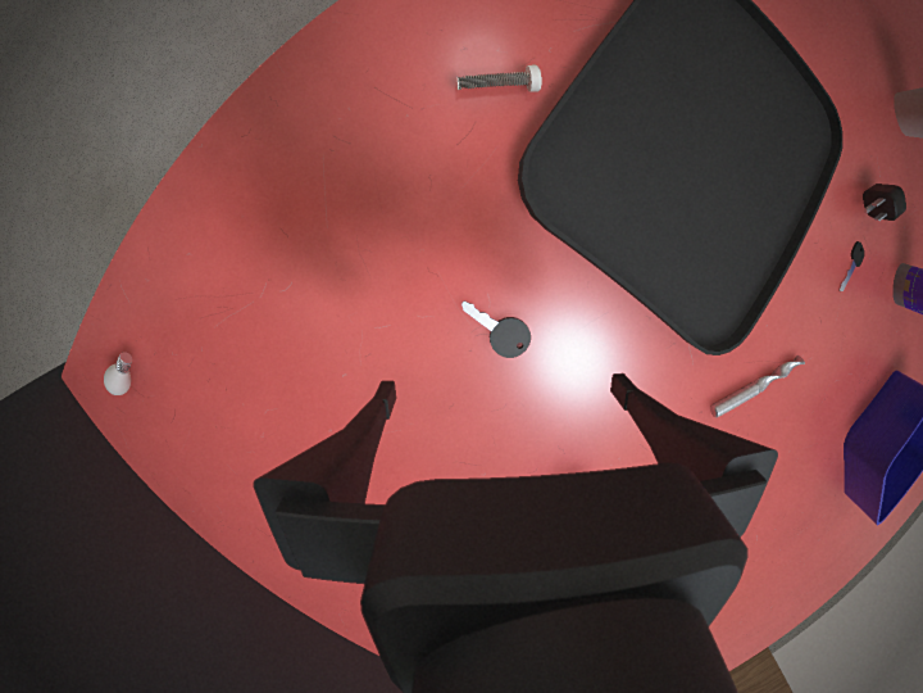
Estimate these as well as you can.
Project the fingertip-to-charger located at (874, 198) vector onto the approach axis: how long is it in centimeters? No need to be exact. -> around 7 centimetres
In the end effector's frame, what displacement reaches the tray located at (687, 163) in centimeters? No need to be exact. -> 12 centimetres right / 11 centimetres up / 7 centimetres forward
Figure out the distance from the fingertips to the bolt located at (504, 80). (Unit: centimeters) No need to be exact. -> around 15 centimetres
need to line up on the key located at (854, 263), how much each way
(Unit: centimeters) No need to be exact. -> 32 centimetres right / 7 centimetres up
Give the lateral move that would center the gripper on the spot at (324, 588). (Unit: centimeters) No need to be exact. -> 15 centimetres left
